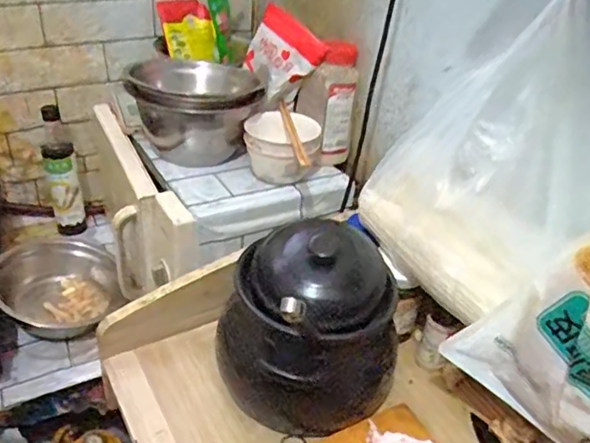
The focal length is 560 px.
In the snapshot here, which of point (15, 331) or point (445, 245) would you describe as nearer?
point (445, 245)

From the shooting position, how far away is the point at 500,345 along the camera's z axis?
21.56 inches

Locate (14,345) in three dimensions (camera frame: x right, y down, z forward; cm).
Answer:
(-42.5, 18.8, 85.2)

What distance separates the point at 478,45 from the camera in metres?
0.665

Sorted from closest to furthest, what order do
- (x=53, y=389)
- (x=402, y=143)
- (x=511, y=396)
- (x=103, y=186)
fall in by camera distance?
(x=511, y=396) → (x=402, y=143) → (x=53, y=389) → (x=103, y=186)

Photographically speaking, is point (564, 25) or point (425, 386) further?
point (425, 386)

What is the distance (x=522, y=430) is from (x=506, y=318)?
159 millimetres

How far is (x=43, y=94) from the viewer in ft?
3.305

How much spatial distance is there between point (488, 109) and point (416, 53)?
0.224m

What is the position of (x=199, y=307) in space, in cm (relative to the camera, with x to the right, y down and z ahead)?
(-12.0, 10.7, 70.4)

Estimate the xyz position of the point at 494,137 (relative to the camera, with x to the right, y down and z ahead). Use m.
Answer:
(0.199, -0.084, 0.564)

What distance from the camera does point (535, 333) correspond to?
50.9 centimetres

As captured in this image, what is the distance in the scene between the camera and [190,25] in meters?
1.036

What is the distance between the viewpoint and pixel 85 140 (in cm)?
108.6

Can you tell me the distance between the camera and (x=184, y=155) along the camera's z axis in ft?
2.846

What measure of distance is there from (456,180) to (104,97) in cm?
73.2

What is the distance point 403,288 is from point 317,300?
0.137 meters

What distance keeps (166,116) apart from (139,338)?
1.105 feet

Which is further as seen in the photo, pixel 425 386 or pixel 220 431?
pixel 425 386

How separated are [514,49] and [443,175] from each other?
145 mm

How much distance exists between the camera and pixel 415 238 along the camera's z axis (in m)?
0.633

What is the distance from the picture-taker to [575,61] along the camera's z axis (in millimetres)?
495

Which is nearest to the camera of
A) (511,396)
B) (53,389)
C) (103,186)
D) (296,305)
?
(296,305)
